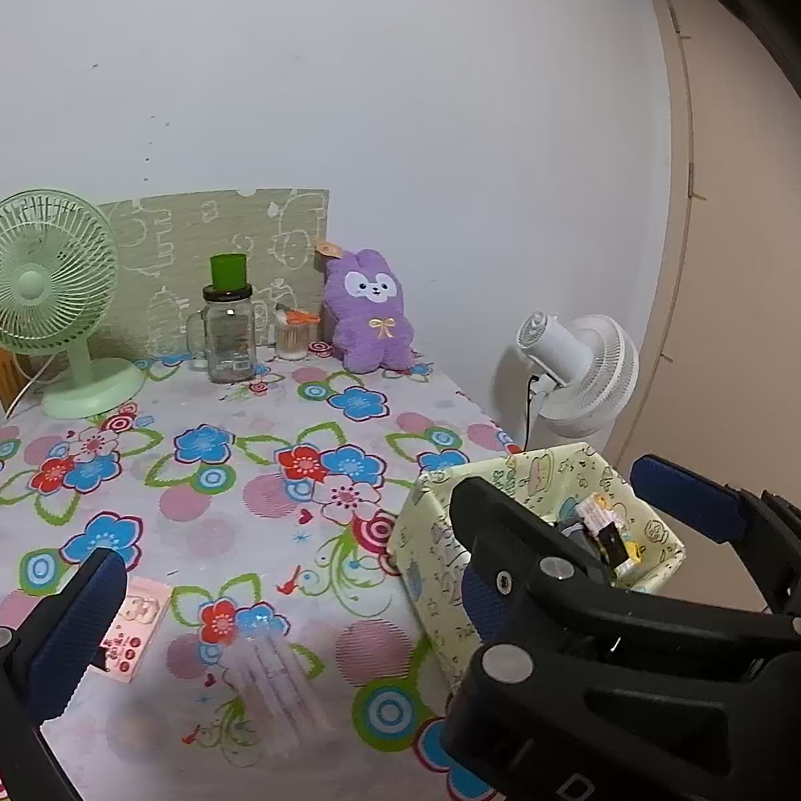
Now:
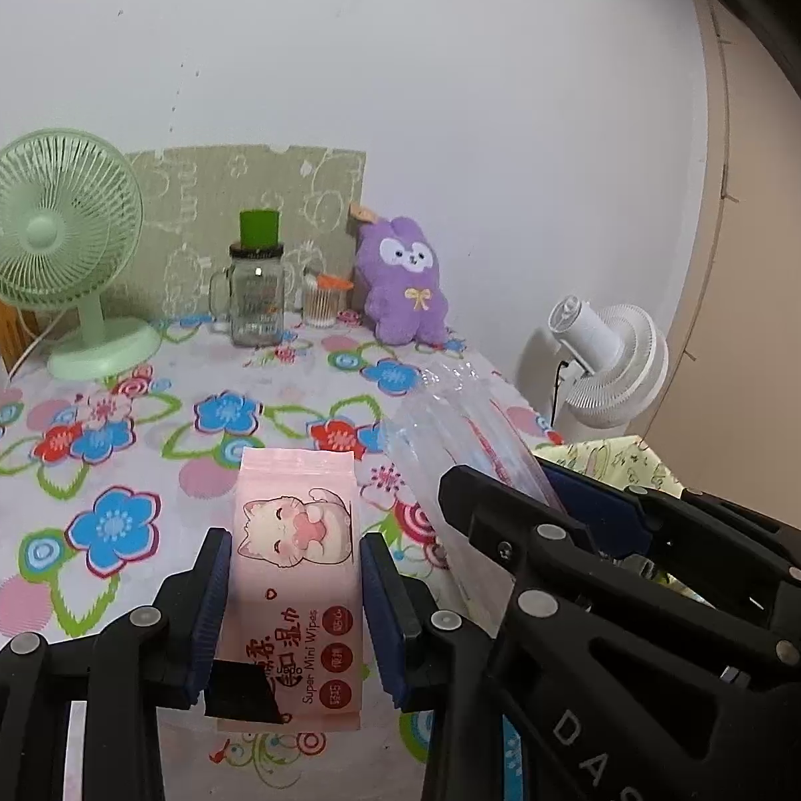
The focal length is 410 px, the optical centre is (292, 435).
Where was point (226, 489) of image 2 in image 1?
[201, 512]
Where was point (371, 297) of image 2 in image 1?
[338, 329]
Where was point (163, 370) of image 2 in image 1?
[147, 407]
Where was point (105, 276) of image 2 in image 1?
[90, 322]
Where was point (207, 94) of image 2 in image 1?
[178, 144]
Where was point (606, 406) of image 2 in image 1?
[578, 415]
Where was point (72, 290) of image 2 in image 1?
[60, 336]
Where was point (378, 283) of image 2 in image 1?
[344, 315]
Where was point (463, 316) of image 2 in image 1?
[431, 340]
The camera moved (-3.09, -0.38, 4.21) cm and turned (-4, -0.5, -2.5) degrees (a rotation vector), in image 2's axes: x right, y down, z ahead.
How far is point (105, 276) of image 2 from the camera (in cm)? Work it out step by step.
Same point in image 1: (90, 322)
Lens distortion: too large to triangulate
Depth by eye ≈ 40.8 cm
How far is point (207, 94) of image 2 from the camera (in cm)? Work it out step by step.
Same point in image 1: (178, 144)
Lens distortion: too large to triangulate
Depth by eye ≈ 43.4 cm
